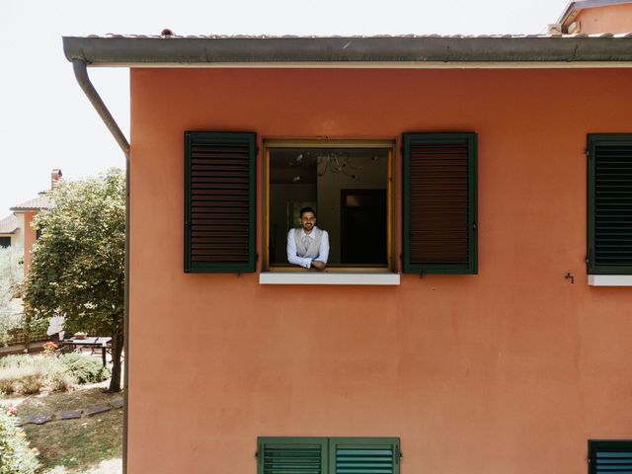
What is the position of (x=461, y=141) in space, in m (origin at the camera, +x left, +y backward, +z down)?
(-1.22, -3.29, -0.80)

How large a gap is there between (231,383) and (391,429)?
4.61ft

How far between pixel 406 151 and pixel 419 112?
37cm

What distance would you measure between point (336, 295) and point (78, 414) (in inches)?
427

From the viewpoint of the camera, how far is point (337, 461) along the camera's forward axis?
3.35 metres

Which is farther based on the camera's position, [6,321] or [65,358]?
[6,321]

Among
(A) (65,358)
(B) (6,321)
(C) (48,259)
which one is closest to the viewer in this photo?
(C) (48,259)

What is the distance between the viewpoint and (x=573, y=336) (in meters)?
3.30

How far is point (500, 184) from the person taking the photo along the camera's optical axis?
3336 mm

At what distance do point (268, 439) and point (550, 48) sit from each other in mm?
3674

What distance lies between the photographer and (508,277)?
3328 mm

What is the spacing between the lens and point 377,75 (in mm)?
3352

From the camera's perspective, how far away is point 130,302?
11.0ft

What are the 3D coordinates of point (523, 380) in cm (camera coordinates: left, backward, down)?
(-176, -331, 121)

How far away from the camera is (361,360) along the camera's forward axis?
10.9ft

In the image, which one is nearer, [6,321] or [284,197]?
[284,197]

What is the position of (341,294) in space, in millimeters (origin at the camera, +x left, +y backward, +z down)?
(-214, -3322, 490)

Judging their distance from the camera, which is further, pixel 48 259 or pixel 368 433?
pixel 48 259

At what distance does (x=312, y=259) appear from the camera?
11.8ft

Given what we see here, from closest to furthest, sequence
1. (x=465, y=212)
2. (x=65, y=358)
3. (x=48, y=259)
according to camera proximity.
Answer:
(x=465, y=212), (x=48, y=259), (x=65, y=358)

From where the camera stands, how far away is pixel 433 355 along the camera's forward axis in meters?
3.31

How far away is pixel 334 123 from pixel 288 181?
291 inches

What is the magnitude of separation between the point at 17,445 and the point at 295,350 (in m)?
5.57
